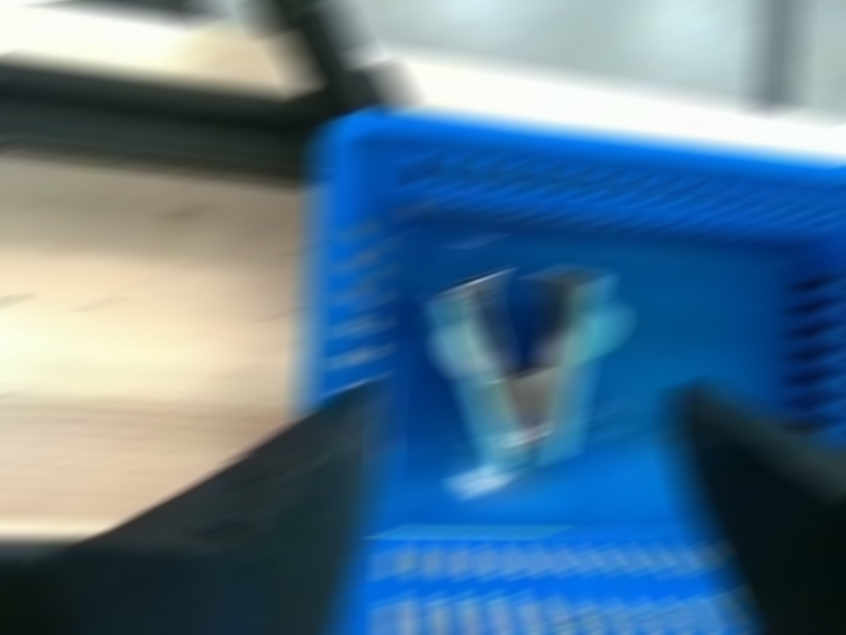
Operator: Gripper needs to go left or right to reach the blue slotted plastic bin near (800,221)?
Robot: right
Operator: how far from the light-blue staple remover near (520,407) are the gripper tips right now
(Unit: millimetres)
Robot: ~58 millimetres
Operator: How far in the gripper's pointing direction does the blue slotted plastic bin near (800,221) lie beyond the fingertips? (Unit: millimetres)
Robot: ~62 millimetres
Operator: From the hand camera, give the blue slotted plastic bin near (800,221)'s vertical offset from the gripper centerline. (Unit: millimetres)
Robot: 20 millimetres up
